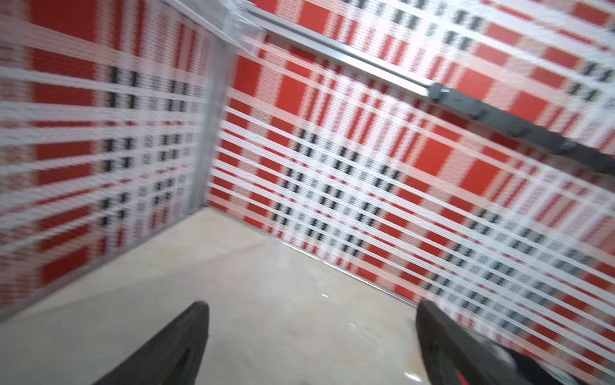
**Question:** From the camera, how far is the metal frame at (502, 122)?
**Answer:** Approximately 17.0 in.

